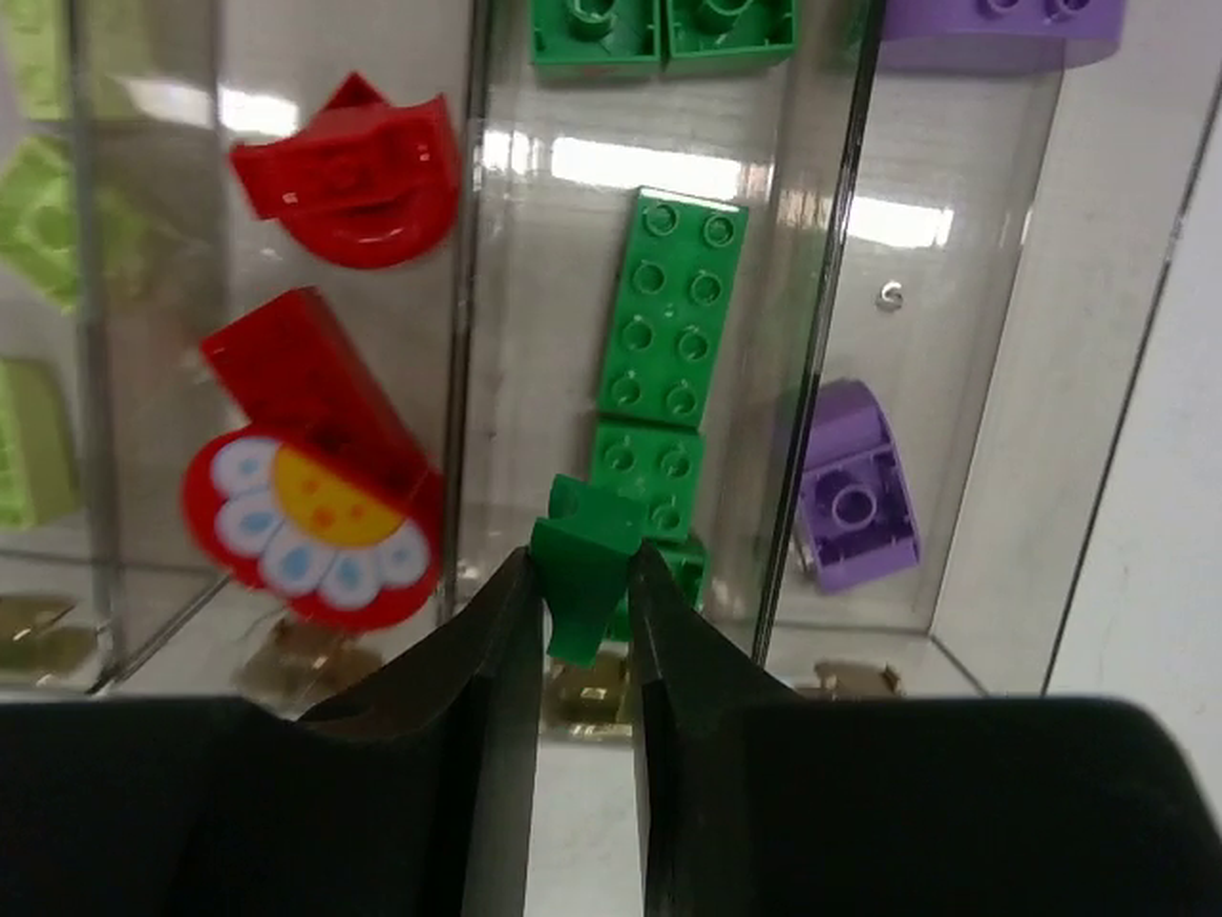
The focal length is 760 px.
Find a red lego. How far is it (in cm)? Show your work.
Pixel: (367, 186)
Opposite edges: (284, 226), (449, 126)
Size in the image = √((449 − 284)² + (226 − 126)²) = 193 px
True size ≈ 4.7 cm
Depth = focal length × true size / size in the image = 760 × 4.7 / 193 = 18.5 cm
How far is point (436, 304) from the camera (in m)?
0.22
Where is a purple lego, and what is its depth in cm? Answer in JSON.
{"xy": [854, 507], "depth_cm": 22.2}
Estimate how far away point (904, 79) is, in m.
0.21
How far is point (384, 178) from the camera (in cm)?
17.3
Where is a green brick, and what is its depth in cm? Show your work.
Pixel: (684, 239)
Opposite edges: (650, 420), (693, 199)
Size in the image = √((693 − 650)² + (420 − 199)²) = 225 px
True size ≈ 6.2 cm
Depth = focal length × true size / size in the image = 760 × 6.2 / 225 = 20.9 cm
